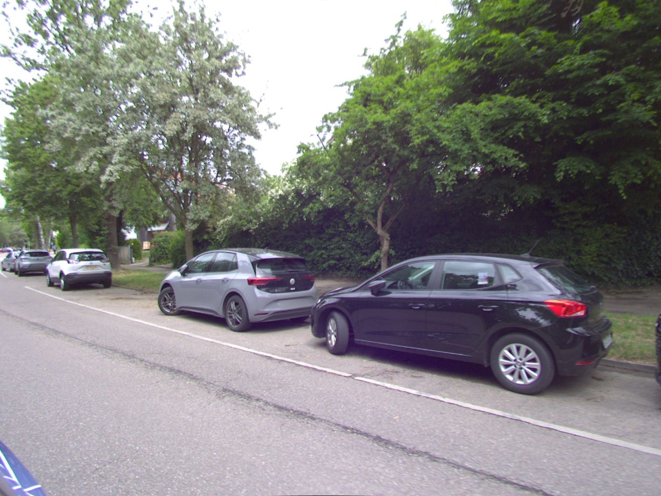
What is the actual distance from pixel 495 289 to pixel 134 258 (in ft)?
107

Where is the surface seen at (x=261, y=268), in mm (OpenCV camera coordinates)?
(-1298, 364, 7685)

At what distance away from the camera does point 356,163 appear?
31.7ft

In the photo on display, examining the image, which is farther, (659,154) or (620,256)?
(620,256)

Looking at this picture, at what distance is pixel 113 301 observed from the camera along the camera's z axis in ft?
42.0

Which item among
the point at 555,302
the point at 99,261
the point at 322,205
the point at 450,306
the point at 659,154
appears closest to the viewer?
the point at 555,302

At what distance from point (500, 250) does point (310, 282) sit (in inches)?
221

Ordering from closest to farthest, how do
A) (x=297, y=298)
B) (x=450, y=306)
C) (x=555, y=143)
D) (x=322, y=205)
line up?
(x=450, y=306)
(x=297, y=298)
(x=555, y=143)
(x=322, y=205)

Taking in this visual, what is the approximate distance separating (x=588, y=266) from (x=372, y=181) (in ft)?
19.7

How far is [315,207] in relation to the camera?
14.3 metres

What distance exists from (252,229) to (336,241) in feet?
15.4

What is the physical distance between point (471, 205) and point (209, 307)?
7.36 meters

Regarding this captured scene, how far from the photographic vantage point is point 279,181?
1662cm

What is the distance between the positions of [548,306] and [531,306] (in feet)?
0.99

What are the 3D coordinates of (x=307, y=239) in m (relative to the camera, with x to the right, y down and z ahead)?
(-0.92, -0.33, 16.13)

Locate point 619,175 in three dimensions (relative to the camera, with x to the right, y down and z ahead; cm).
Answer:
(587, -144, 844)

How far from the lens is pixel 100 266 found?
633 inches

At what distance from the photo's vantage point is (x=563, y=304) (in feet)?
13.4

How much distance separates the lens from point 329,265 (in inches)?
596

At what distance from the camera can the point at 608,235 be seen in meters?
10.4

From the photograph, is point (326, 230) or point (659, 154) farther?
point (326, 230)

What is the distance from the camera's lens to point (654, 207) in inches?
376

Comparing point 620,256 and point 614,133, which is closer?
point 614,133
